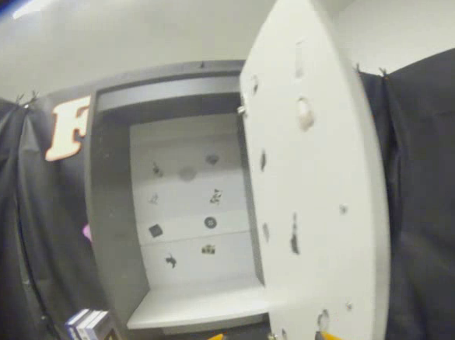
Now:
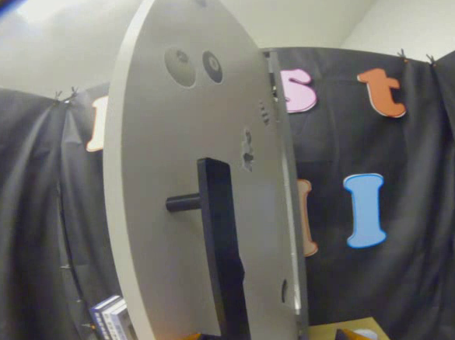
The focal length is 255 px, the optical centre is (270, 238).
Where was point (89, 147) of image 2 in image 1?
[48, 156]
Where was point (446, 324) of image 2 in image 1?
[400, 313]
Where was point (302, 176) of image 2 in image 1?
hidden
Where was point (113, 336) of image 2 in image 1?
out of view
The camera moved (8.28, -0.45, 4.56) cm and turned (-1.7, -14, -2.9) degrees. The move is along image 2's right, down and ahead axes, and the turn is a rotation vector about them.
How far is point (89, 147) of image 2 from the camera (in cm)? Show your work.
Same point in image 1: (48, 156)
Lens distortion: too large to triangulate
Depth ≈ 84.0 cm
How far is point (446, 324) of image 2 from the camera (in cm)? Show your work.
Same point in image 1: (400, 313)
Lens distortion: too large to triangulate
Depth ≈ 98.3 cm
